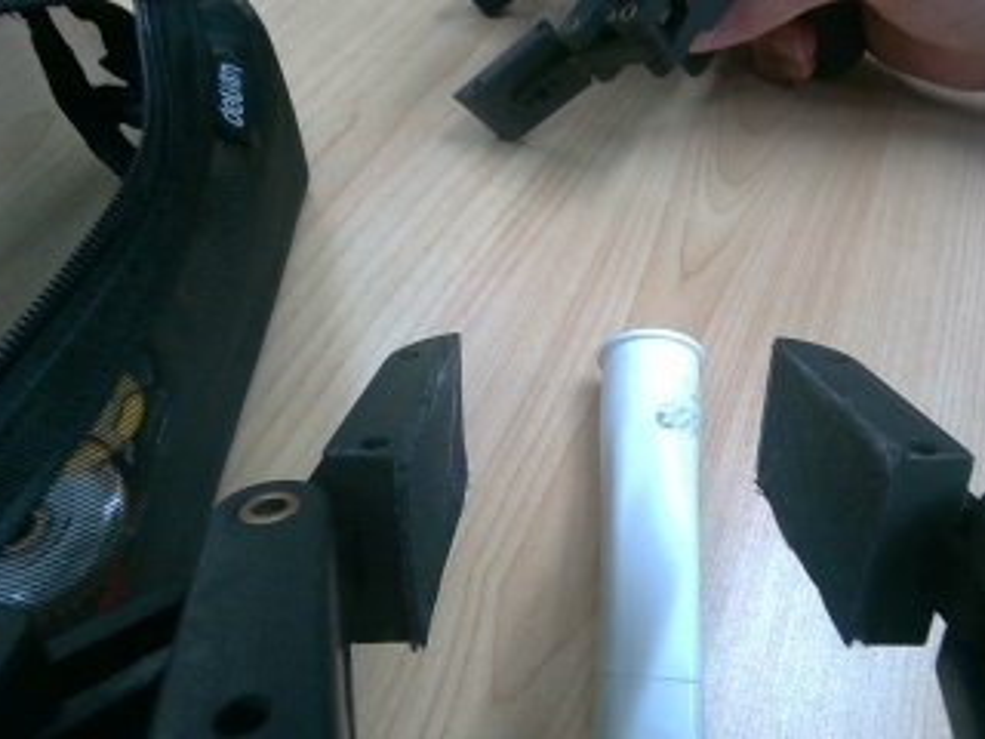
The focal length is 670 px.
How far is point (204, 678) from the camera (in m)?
0.050
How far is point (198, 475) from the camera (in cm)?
14.8
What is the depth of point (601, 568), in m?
0.143
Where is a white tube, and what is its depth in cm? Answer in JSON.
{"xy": [654, 509], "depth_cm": 14.1}
